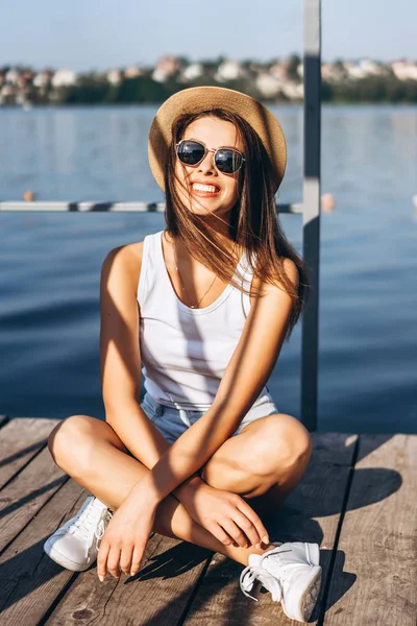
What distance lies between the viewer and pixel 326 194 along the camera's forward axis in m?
15.4

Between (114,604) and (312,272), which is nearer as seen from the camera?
(114,604)

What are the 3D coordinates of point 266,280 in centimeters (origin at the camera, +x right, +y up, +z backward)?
(13, 7, -194)

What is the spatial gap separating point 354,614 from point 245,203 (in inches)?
35.9

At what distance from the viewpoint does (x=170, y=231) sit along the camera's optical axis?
2047 mm

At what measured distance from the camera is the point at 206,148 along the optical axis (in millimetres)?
1895

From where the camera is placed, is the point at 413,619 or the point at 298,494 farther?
the point at 298,494

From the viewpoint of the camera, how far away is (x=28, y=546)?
1.88 m

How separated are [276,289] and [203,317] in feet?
0.60

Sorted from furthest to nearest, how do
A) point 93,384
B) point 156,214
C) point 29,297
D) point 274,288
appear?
1. point 156,214
2. point 29,297
3. point 93,384
4. point 274,288

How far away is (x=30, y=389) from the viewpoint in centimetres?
520

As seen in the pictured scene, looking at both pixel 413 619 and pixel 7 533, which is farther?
pixel 7 533

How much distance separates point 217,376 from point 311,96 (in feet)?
2.83

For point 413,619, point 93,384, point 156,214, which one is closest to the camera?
point 413,619

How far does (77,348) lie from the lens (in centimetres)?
595

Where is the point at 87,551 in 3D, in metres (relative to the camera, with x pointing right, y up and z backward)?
(-0.25, -0.50, -1.77)

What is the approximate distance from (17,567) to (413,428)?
10.9 ft

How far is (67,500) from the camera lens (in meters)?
2.11

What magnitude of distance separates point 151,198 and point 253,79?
3.56 meters

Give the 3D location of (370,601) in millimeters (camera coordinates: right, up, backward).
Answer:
(315, -560, -1657)

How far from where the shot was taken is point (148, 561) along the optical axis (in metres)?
1.83

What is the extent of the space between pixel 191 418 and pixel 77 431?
0.96 ft

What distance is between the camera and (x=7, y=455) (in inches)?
94.0
